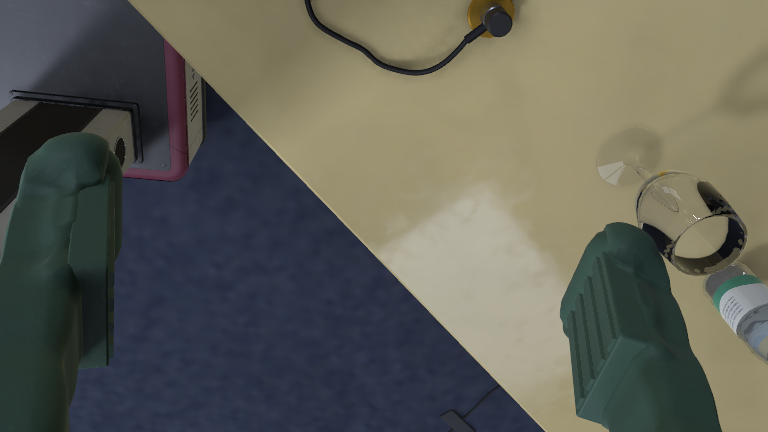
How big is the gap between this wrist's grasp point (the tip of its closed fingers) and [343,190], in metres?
0.49

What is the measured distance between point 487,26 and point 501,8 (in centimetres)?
2.2

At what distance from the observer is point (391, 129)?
59.1cm

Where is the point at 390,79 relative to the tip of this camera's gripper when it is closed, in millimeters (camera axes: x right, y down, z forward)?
(11, -133, 429)

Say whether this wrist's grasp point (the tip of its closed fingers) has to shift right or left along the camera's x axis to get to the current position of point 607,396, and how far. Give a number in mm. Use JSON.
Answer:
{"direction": "right", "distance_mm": 47}

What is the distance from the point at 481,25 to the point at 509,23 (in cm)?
2.8

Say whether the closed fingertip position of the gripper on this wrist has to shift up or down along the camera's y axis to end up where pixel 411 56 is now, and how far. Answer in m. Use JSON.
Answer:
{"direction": "up", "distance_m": 0.152}

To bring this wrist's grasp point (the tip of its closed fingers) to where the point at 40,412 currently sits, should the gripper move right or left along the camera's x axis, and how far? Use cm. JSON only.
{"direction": "left", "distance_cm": 3.4}

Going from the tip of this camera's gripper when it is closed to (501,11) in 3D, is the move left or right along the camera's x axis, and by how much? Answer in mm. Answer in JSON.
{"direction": "right", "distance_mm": 102}

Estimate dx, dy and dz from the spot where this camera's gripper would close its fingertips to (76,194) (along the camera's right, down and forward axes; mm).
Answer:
(-49, -8, -31)

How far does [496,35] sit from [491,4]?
0.114 feet

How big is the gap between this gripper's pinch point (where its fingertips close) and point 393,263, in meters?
0.54

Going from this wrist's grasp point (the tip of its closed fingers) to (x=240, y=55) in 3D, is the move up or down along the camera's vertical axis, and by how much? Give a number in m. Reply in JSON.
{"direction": "up", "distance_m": 0.151}

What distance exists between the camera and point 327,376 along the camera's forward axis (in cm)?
181.4

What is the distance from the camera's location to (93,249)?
0.305 ft

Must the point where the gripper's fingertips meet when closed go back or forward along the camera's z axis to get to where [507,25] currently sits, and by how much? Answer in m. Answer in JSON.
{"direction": "forward", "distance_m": 0.364}

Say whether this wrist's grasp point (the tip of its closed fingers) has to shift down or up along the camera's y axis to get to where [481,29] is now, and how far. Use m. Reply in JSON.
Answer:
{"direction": "up", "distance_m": 0.165}

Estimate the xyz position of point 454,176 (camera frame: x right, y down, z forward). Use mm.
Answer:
(73, -41, 621)

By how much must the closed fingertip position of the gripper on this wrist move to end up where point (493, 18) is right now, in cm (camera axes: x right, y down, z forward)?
(9.6, -16.8, 36.1)

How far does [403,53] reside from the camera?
1.812ft
